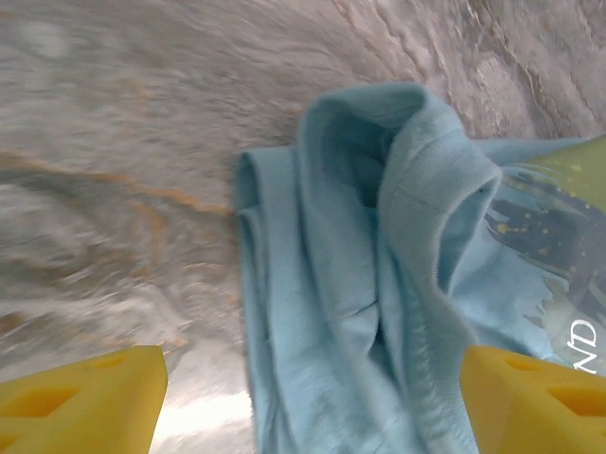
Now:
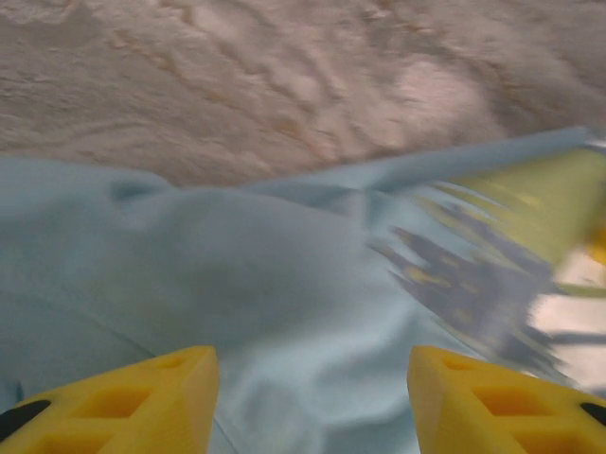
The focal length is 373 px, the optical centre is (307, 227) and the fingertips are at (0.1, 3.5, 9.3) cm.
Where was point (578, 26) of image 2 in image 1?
[585, 60]
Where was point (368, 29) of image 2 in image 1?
[464, 24]
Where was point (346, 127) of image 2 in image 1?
[443, 93]
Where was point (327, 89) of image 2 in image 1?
[436, 61]
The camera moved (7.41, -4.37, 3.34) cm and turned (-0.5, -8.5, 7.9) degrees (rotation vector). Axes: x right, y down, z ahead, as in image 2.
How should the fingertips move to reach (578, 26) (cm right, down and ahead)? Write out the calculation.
Match in image 1: (585, 60)
Lens distortion: small
With the camera's turn undone = (585, 60) rotated by (0.5, 8.5, -7.9) degrees = (653, -12)
Parallax in x = 653 − 578 = 75 px
Pixels from centre = 653 − 307 = 346 px
Depth = (focal length × move right − pixels from centre × move ahead) ÷ parallax = (373 × 7.41 − 346 × 3.34) ÷ 75 = (2763.93 − 1155.64) ÷ 75 = 1608.29 ÷ 75 = 21.4 cm
Right of the camera ≈ 15.8 cm
Down from the camera ≈ -11.8 cm
Offset = (right, down, depth) − fingertips = (15.8, -11.8, 21.4) − (0.1, 3.5, 9.3) = (15.7, -15.3, 12.1) cm
Between the fingers? no
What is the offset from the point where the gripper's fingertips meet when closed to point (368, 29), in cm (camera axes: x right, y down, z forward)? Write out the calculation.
Match in image 1: (464, 24)
Lens distortion: small
With the camera's turn undone = (464, 24) rotated by (0.5, 8.5, -7.9) degrees = (502, -20)
Parallax in x = 502 − 368 = 134 px
Pixels from centre = 502 − 307 = 195 px
Depth = (focal length × move right − pixels from centre × move ahead) ÷ parallax = (373 × 7.41 − 195 × 3.34) ÷ 134 = (2763.93 − 651.3) ÷ 134 = 2112.63 ÷ 134 = 15.8 cm
Right of the camera = (x − centre x) × depth ÷ focal length = (368 − 307) × 15.8 ÷ 373 = 2.6 cm
Down from the camera = (y − centre y) × depth ÷ focal length = (29 − 227) × 15.8 ÷ 373 = -8.4 cm
Offset = (right, down, depth) − fingertips = (2.6, -8.4, 15.8) − (0.1, 3.5, 9.3) = (2.5, -11.9, 6.5) cm
Between the fingers? no
